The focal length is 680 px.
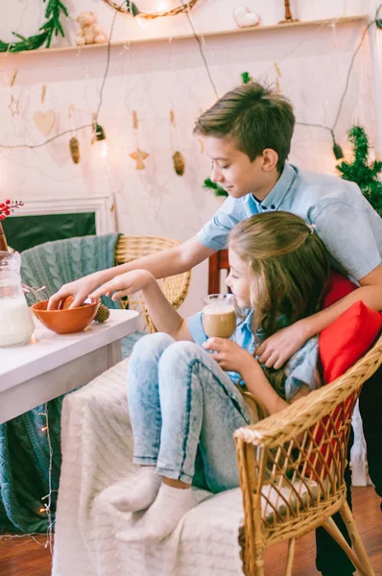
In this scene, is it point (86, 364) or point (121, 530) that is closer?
point (121, 530)

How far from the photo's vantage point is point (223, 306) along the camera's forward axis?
5.20 ft

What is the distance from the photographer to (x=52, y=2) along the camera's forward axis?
3301 mm

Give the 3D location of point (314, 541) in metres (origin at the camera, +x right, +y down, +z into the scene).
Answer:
(0.38, 0.77, 2.06)

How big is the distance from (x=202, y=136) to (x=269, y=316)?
1.61 ft

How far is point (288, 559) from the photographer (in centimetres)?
140

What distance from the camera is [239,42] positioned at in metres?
3.25

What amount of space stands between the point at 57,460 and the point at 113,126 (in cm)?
184

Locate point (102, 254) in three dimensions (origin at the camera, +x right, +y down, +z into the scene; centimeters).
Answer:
(-37, -14, 283)

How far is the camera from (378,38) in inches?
118

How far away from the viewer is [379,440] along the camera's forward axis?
1.55 metres

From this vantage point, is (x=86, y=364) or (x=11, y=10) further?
(x=11, y=10)

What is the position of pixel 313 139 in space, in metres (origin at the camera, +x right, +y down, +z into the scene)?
(0.59, -0.71, 3.27)

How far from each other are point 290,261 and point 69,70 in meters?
2.32

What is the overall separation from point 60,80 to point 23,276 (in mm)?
1357

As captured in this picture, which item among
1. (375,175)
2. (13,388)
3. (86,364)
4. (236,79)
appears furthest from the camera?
(236,79)

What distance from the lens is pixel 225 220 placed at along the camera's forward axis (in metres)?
1.95

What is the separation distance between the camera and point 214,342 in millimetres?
1476

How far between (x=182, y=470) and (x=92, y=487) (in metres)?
0.23

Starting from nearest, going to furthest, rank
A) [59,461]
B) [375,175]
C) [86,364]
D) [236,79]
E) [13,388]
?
[13,388], [86,364], [59,461], [375,175], [236,79]

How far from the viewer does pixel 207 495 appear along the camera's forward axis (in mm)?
1421

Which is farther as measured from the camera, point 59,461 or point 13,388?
point 59,461

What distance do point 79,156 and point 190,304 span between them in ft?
3.13
